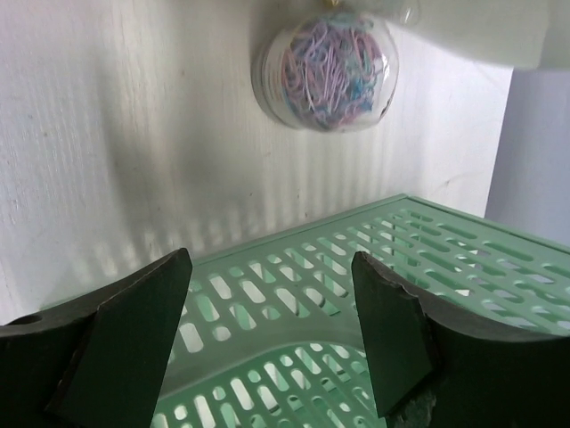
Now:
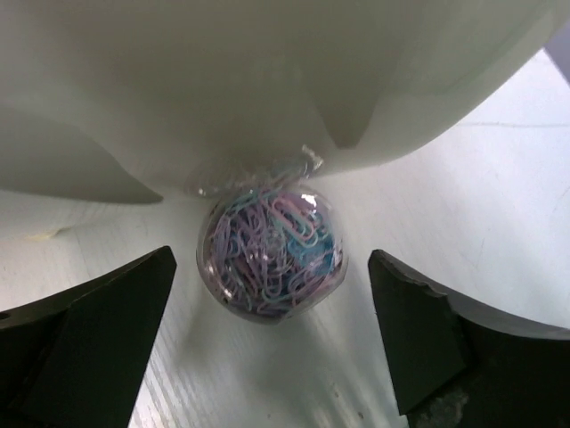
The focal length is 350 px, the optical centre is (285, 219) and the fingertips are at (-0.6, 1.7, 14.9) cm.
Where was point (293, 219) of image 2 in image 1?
[363, 58]
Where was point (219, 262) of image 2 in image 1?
[298, 60]
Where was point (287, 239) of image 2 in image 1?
[354, 71]
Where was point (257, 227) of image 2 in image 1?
[345, 51]
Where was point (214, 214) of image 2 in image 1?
[314, 14]
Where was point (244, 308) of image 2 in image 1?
[302, 107]
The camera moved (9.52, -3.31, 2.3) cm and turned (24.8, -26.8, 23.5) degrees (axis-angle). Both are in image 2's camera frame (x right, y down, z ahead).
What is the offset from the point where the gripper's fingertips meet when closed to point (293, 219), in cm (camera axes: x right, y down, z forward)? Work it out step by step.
Same point in image 1: (363, 58)
Lens distortion: small
With the camera's turn undone = (363, 58) rotated by (-24.8, 26.8, -23.5) degrees = (492, 151)
Disparity in x = 492 − 293 = 199 px
Pixels from centre = 492 − 285 = 207 px
Depth = (focal length × move right − pixels from centre × move ahead) / disparity = (350 × 9.52 − 207 × 2.3) / 199 = (3332 − 476.1) / 199 = 2855.9 / 199 = 14.4 cm
Right of the camera = (x − centre x) × depth / focal length = (293 − 285) × 14.4 / 350 = 0.3 cm
Down from the camera = (y − centre y) × depth / focal length = (219 − 219) × 14.4 / 350 = 0.0 cm
From the fingertips = (right, down, depth) − fingertips = (0.3, 0.0, 14.4) − (-0.6, 1.7, 14.9) = (0.9, -1.7, -0.5) cm
Between the fingers? maybe
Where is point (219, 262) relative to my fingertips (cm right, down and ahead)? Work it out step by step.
Same point in image 1: (298, 60)
Lens distortion: small
With the camera's turn undone = (298, 60) rotated by (-24.8, 26.8, -23.5) degrees = (428, 187)
Disparity in x = 428 − 219 = 209 px
Pixels from centre = 428 − 285 = 143 px
Depth = (focal length × move right − pixels from centre × move ahead) / disparity = (350 × 9.52 − 143 × 2.3) / 209 = (3332 − 328.9) / 209 = 3003.1 / 209 = 14.4 cm
Right of the camera = (x − centre x) × depth / focal length = (219 − 285) × 14.4 / 350 = -2.7 cm
Down from the camera = (y − centre y) × depth / focal length = (262 − 219) × 14.4 / 350 = 1.8 cm
From the fingertips = (right, down, depth) − fingertips = (-2.7, 1.8, 14.4) − (-0.6, 1.7, 14.9) = (-2.1, 0.1, -0.5) cm
Between the fingers? maybe
